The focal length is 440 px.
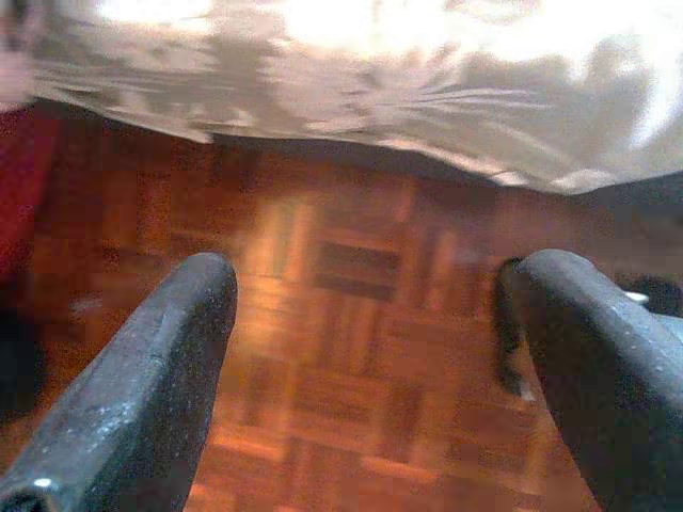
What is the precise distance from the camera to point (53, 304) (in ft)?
2.79

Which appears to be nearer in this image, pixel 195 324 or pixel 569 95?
pixel 195 324

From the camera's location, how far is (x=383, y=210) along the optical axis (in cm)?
68.0

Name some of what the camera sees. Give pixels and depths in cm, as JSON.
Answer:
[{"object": "reddish parquet floor", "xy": [342, 321], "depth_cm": 70.4}]

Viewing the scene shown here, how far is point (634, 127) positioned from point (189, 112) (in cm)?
35.7

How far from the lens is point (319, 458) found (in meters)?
0.73

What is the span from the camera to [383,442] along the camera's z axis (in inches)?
28.19

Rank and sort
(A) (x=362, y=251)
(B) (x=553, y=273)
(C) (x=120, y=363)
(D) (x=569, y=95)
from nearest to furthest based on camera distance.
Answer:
1. (C) (x=120, y=363)
2. (B) (x=553, y=273)
3. (D) (x=569, y=95)
4. (A) (x=362, y=251)

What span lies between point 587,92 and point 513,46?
0.187 feet

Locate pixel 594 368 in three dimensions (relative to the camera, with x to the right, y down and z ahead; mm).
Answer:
(42, 18, 72)

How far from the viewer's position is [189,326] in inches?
2.79

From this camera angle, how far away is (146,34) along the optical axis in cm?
28.8

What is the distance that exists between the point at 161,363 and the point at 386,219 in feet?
2.06

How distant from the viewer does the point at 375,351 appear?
0.70 meters

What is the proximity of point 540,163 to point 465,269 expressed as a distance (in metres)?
0.33

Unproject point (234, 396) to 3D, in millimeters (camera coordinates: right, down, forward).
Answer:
(-186, 238, 744)

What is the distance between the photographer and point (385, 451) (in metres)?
0.72

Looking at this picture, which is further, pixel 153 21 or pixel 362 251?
pixel 362 251
